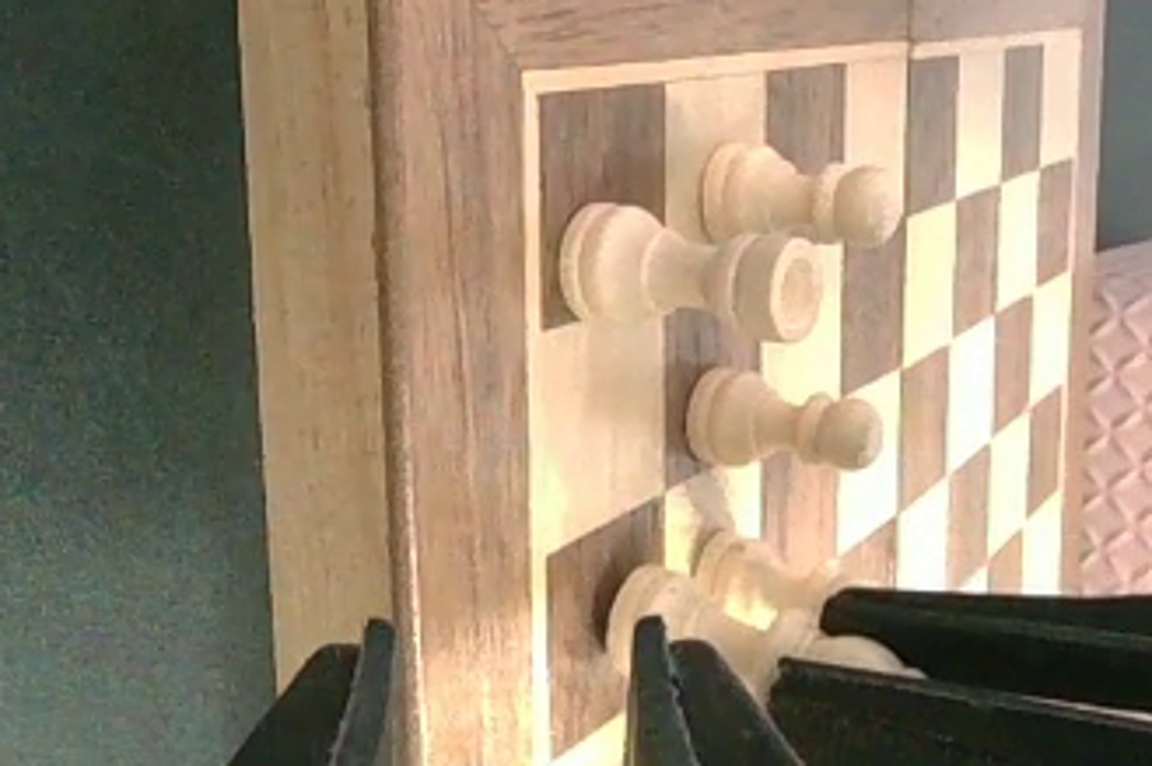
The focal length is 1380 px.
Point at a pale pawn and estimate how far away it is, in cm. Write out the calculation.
Position in the image: (751, 187)
Edges: (701, 191), (897, 196)
Size in the image = √((897 − 701)² + (196 − 191)²) = 196 px
Real size ≈ 2.8 cm
Depth = focal length × real size ÷ size in the image = 1380 × 2.8 ÷ 196 = 19.7 cm
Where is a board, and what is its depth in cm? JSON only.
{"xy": [477, 459], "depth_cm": 17.0}
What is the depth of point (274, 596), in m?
0.177
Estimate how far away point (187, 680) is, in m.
0.167
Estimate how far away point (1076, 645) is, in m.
0.162
